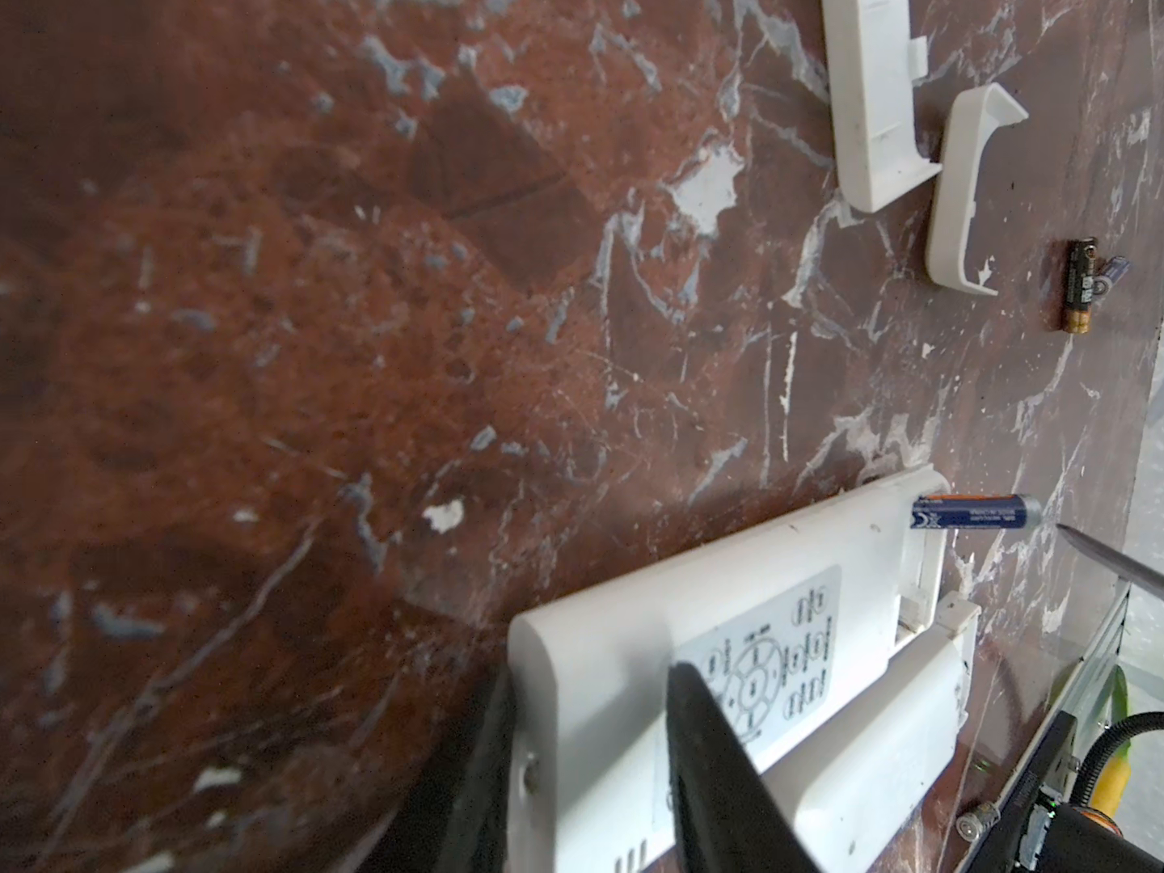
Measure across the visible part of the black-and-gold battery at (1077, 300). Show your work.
Real span ≈ 4.3 cm
Endpoints: (1075, 334), (1082, 239)
Span in the image = √((1082 − 1075)² + (334 − 239)²) = 95 px
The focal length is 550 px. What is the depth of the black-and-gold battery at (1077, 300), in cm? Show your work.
Depth = focal length × real span / span in the image = 550 × 4.3 / 95 = 24.9 cm
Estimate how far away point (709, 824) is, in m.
0.063
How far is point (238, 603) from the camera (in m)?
0.070
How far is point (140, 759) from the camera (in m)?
0.066
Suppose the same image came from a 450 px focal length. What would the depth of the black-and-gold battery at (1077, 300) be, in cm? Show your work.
Depth = focal length × real span / span in the image = 450 × 4.3 / 95 = 20.4 cm
